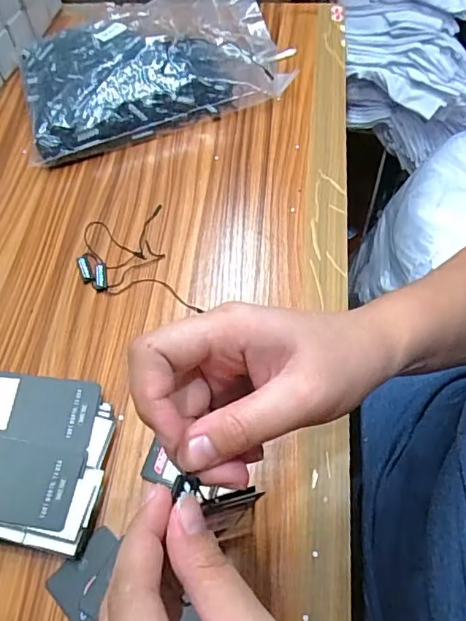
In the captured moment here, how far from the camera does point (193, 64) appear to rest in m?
0.52

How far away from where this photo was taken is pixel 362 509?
1.385 feet

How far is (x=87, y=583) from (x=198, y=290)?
0.23 metres

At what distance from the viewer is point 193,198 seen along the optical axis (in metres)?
0.49

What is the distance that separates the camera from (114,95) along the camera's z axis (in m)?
0.50

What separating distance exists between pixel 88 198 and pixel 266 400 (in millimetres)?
367

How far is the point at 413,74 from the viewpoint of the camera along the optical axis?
39.83 inches

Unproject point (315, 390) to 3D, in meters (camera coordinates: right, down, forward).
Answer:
(0.032, 0.031, 0.196)

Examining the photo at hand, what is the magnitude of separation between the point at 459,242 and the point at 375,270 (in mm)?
218

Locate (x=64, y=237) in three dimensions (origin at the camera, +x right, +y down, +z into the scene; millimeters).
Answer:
(-156, -68, 472)

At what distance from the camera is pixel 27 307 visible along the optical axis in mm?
434

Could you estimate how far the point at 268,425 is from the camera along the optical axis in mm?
192

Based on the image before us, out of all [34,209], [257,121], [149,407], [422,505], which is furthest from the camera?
[257,121]

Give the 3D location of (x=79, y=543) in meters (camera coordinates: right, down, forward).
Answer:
(-0.098, 0.148, 0.323)

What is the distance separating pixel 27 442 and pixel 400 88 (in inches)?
39.55

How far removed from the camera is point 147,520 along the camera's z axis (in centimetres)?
17.2

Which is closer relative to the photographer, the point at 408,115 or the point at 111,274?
the point at 111,274

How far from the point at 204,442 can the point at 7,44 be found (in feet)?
1.89

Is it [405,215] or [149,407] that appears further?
[405,215]

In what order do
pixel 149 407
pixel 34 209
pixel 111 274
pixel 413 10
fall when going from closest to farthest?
pixel 149 407 → pixel 111 274 → pixel 34 209 → pixel 413 10

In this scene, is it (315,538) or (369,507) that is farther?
(369,507)

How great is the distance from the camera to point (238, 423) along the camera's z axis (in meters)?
0.19

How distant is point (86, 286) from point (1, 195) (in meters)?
0.15
